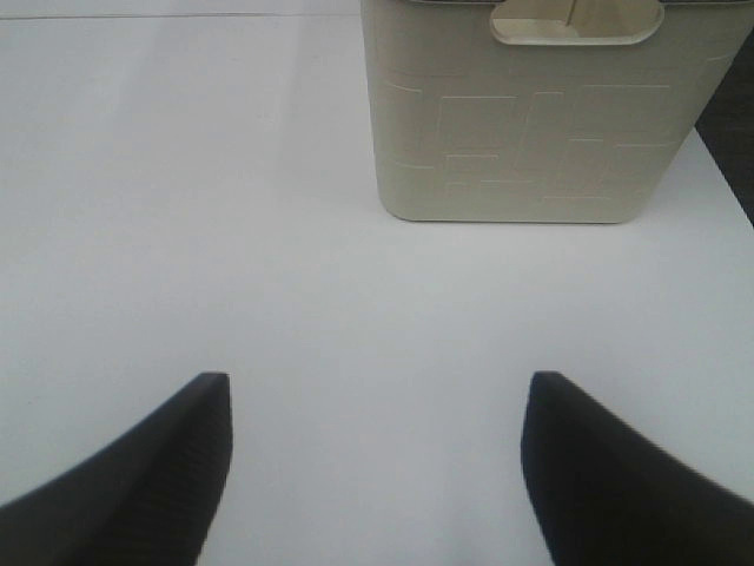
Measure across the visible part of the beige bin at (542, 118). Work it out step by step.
Physical span: about 20.8 cm
Opposite edges: (370, 112), (701, 112)
Span in the image = 701 - 370 = 331 px
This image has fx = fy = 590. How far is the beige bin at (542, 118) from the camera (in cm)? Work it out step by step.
Depth = focal length * physical span / span in the image = 590 * 20.8 / 331 = 37.1 cm
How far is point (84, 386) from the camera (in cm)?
38.1
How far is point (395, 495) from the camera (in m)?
0.350
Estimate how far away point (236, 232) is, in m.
0.466
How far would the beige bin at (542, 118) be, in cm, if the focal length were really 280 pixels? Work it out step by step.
Depth = focal length * physical span / span in the image = 280 * 20.8 / 331 = 17.6 cm
